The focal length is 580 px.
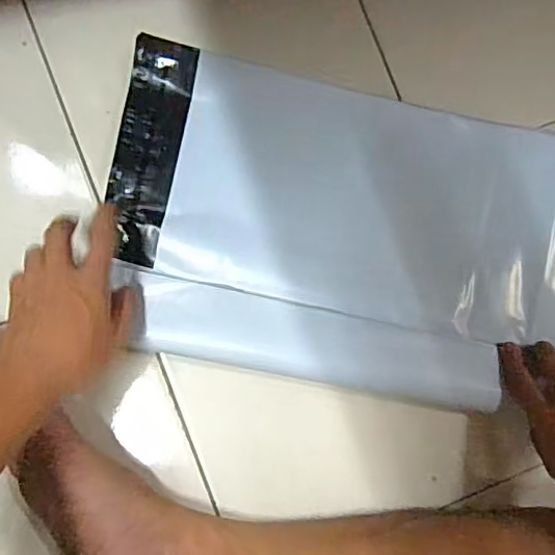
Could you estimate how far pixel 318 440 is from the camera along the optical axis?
521mm

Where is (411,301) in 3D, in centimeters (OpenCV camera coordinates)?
(12.3, 2.3, 52.1)

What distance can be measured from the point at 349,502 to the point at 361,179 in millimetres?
297

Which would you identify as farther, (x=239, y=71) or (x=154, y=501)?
(x=239, y=71)

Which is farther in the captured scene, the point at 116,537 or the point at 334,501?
the point at 334,501

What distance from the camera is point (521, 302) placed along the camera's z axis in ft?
1.746

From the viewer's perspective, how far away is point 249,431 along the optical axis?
1.714ft

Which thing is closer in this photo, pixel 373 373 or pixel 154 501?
pixel 154 501

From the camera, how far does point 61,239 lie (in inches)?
18.27

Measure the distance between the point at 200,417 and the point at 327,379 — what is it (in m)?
0.119

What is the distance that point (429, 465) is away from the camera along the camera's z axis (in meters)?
0.515

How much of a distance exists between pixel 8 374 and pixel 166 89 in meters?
0.283

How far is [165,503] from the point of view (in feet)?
1.507

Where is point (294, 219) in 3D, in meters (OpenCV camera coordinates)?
(0.017, -0.052, 0.538)

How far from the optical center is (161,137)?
53.8 centimetres

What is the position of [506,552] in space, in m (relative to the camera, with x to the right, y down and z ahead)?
(0.177, 0.213, 0.427)

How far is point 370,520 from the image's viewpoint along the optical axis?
1.536 ft

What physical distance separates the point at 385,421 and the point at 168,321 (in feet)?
0.698

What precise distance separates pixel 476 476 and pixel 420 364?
0.120m

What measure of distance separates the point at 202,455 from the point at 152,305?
0.463 ft

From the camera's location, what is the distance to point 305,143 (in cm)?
53.9
